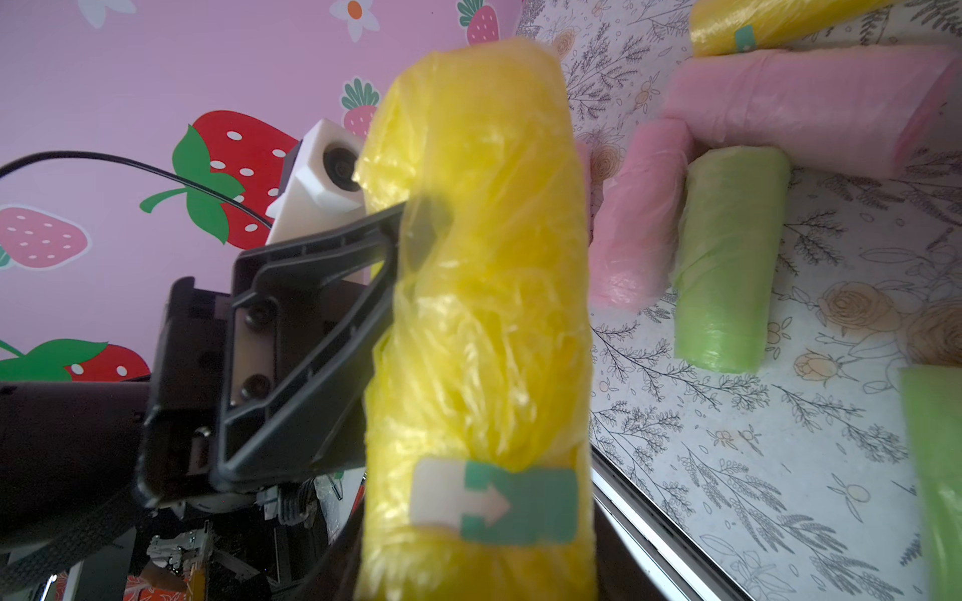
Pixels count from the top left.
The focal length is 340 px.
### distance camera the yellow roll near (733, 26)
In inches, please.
about 9 inches

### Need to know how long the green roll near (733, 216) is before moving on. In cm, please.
about 14 centimetres

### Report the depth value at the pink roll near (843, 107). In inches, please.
about 7 inches

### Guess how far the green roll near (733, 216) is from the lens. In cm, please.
about 22 centimetres

